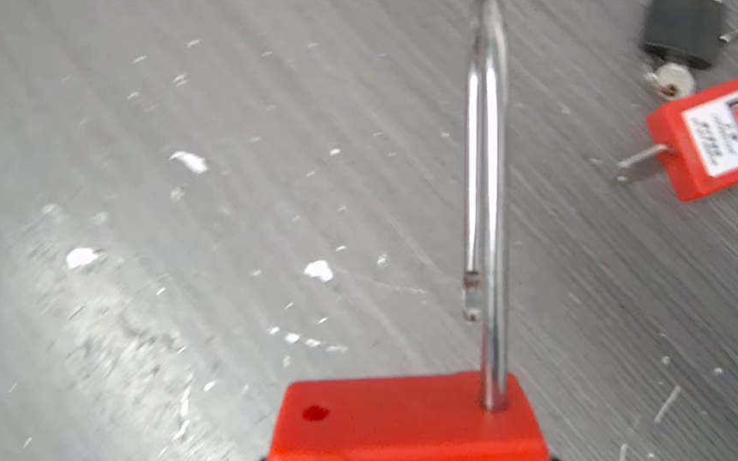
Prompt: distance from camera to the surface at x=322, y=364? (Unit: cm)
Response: 25.5 cm from the camera.

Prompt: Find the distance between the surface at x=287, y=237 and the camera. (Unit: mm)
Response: I'd estimate 261 mm.

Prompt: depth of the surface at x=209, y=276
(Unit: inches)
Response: The surface at x=209, y=276 sits about 10.4 in away.

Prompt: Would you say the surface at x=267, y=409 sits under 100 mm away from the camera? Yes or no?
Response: No.

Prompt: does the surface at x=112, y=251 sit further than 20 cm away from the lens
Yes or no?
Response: Yes.

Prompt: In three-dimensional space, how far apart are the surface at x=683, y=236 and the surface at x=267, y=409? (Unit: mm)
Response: I get 190 mm.

